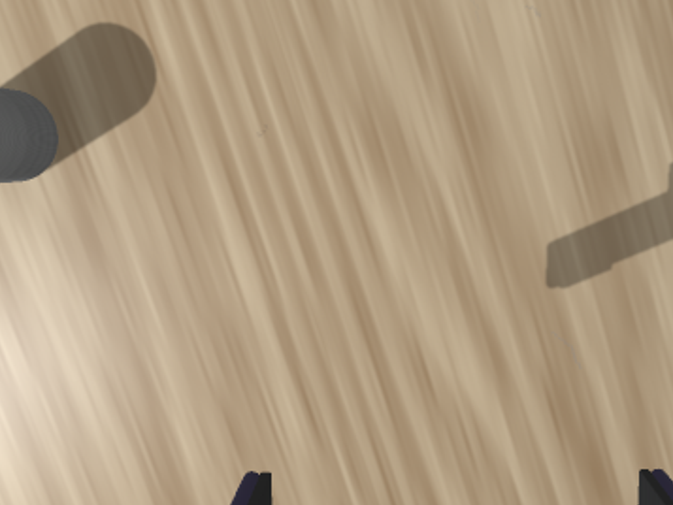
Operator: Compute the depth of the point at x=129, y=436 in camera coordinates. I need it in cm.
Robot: Somewhere near 23.7 cm.
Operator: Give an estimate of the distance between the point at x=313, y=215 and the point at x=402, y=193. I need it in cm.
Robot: Just about 2.8 cm.
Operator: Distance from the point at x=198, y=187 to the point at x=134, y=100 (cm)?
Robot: approx 3.1 cm
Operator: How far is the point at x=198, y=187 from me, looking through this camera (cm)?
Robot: I'd say 22.4 cm.
